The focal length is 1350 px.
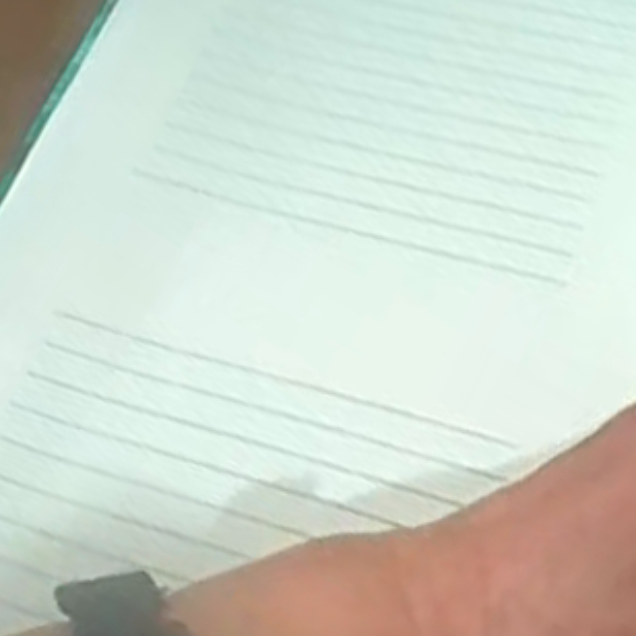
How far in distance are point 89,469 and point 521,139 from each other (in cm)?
17.3

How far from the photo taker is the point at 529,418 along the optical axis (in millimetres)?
377

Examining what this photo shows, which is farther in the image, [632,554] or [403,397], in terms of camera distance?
[403,397]

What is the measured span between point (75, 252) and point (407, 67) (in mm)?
131

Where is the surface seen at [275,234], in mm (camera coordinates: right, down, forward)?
(-13, -26, 414)

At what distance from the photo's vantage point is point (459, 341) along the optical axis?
394 mm

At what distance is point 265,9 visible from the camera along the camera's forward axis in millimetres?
465

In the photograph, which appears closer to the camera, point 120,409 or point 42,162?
point 120,409

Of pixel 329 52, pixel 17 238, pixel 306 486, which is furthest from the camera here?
pixel 329 52

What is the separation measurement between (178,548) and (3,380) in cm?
7.2

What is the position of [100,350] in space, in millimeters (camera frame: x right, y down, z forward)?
(-63, 9, 390)

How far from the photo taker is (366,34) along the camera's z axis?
46.1 centimetres

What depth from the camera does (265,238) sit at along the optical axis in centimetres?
41.2

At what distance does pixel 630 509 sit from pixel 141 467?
13.9cm

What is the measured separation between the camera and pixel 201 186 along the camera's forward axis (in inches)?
16.48

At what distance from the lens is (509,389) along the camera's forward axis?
38.4cm

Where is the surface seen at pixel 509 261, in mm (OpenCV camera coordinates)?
(57, -17, 409)

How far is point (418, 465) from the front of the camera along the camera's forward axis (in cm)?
36.3

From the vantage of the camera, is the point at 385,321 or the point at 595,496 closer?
the point at 595,496

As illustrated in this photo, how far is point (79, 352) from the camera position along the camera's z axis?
0.39 m

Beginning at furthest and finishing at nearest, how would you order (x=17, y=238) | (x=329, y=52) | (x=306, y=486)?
1. (x=329, y=52)
2. (x=17, y=238)
3. (x=306, y=486)

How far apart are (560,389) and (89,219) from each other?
0.486 ft

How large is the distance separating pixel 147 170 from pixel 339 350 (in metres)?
0.09
